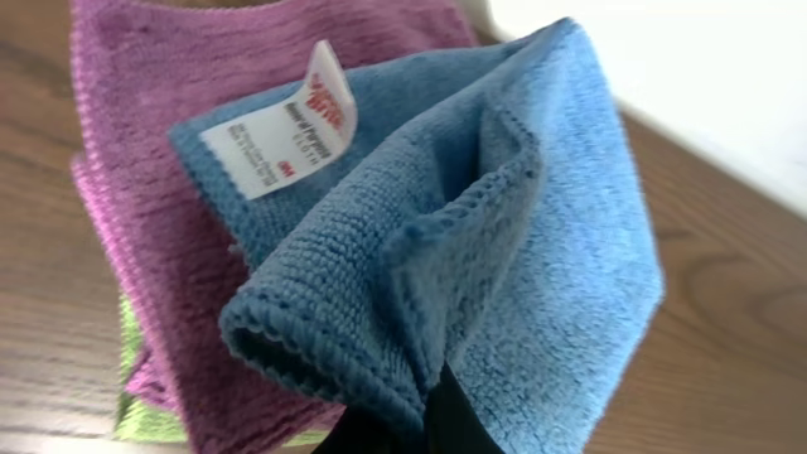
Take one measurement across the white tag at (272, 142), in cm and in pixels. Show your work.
Actual size ~ 4.5 cm
Edge pixels: (230, 176), (347, 84)
Size in pixels = sqrt((347 - 230)**2 + (176 - 84)**2) = 149 px
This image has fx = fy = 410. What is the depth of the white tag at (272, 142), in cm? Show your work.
Depth = focal length * actual size / size in pixels = 410 * 4.5 / 149 = 12.4 cm
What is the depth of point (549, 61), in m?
0.134
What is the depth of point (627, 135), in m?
0.313
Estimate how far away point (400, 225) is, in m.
0.085
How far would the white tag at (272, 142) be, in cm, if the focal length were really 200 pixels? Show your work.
Depth = focal length * actual size / size in pixels = 200 * 4.5 / 149 = 6.0 cm
